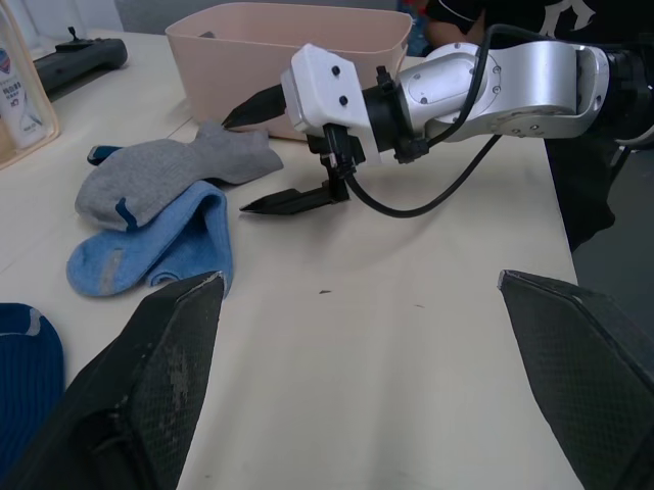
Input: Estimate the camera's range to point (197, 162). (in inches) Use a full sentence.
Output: The camera sees point (197, 162) at a depth of 13.5 in.
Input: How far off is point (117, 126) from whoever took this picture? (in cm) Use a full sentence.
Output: Looking through the camera, point (117, 126) is about 47.3 cm away.
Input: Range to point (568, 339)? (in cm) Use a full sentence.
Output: Relative to the camera, point (568, 339) sits at a depth of 7.3 cm.
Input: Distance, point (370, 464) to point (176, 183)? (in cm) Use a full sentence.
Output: Measured point to point, point (370, 464) and point (176, 183) are 24.3 cm apart.
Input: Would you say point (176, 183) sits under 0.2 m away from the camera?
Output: No.
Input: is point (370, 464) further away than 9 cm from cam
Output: Yes.
